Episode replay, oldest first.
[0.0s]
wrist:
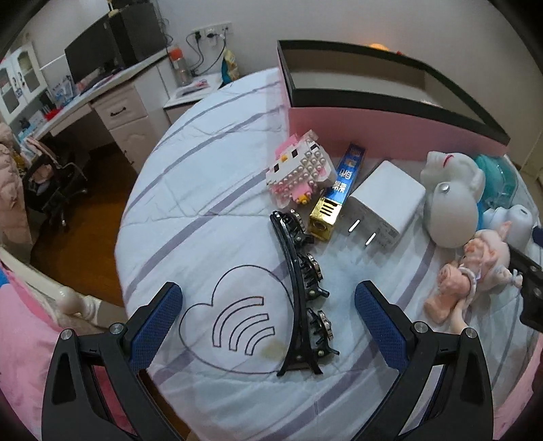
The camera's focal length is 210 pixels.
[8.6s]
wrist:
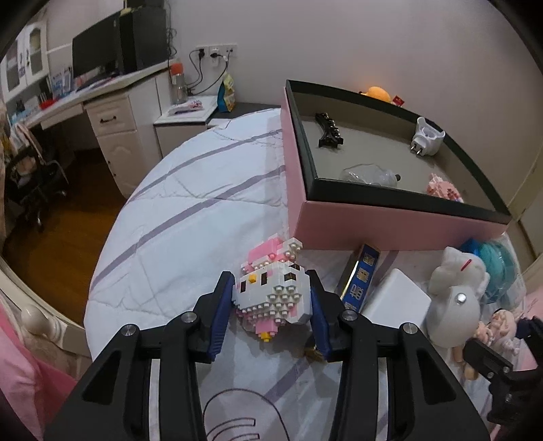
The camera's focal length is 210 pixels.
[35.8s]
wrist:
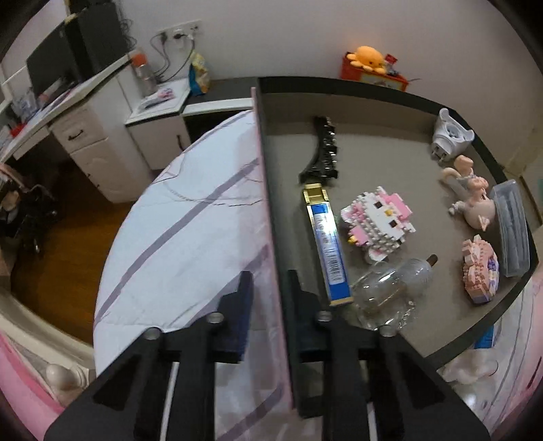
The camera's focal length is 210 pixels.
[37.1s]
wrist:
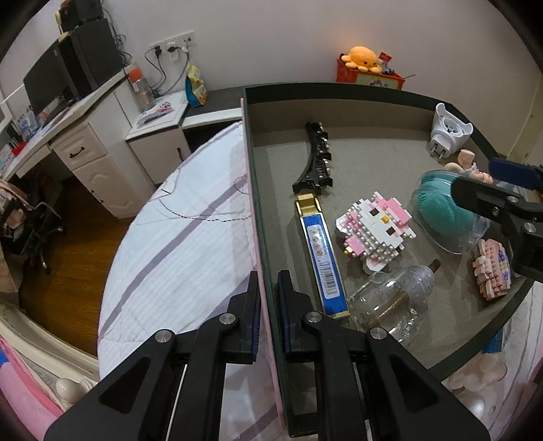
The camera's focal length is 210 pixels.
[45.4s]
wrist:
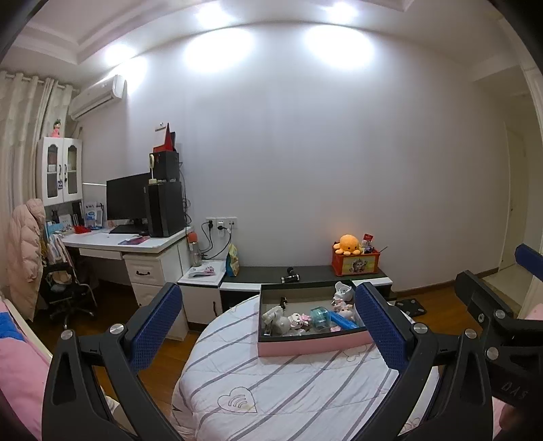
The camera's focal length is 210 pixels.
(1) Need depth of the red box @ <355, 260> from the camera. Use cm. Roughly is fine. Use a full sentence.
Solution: In this image, the depth of the red box @ <355, 260> is roughly 136 centimetres.
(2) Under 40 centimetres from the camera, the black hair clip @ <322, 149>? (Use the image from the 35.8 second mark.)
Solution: Yes
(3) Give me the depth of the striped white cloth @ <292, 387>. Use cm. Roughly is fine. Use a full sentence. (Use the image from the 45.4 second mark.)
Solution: From the look of it, the striped white cloth @ <292, 387> is 29 centimetres from the camera.
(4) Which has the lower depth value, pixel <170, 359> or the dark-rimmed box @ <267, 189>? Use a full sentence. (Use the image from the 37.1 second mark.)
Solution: Of pixel <170, 359> and the dark-rimmed box @ <267, 189>, the one in front from the camera's view is pixel <170, 359>.
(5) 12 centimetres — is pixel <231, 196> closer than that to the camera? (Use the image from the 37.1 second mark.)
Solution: No
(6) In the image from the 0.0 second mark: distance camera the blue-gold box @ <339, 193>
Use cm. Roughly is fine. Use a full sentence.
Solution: The range from the camera to the blue-gold box @ <339, 193> is 12 centimetres.
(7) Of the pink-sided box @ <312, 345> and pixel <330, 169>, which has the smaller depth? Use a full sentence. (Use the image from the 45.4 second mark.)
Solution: When the pink-sided box @ <312, 345> and pixel <330, 169> are compared by distance to the camera, the closer is the pink-sided box @ <312, 345>.
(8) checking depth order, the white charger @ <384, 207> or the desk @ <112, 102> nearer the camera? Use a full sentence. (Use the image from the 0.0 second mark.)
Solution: From the camera's viewpoint, the closer of the white charger @ <384, 207> and the desk @ <112, 102> is the white charger.
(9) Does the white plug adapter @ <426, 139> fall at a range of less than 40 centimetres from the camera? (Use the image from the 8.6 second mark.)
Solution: Yes
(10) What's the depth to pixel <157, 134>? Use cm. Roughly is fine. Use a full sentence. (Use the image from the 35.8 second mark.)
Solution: The camera is separated from pixel <157, 134> by 83 centimetres.
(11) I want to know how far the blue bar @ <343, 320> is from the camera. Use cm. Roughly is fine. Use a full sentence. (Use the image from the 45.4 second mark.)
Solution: The distance from the camera to the blue bar @ <343, 320> is 43 centimetres.
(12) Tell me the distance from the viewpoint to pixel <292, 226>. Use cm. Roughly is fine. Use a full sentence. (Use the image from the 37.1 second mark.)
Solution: The distance between the lens and pixel <292, 226> is 14 centimetres.
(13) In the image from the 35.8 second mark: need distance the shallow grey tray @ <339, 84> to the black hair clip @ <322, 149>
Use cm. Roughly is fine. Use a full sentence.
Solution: The shallow grey tray @ <339, 84> and the black hair clip @ <322, 149> sit about 8 centimetres from each other.
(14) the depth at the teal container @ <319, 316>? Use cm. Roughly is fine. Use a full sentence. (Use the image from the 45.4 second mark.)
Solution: The teal container @ <319, 316> has a depth from the camera of 45 centimetres.
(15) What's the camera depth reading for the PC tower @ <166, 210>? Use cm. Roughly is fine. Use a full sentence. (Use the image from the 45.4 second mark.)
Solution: The depth at the PC tower @ <166, 210> is 128 centimetres.
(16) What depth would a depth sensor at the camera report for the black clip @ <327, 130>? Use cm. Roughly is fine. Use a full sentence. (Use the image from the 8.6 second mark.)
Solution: The depth of the black clip @ <327, 130> is 23 centimetres.
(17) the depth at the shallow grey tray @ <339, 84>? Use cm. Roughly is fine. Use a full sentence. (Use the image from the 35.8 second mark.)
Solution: The picture puts the shallow grey tray @ <339, 84> at a depth of 16 centimetres.
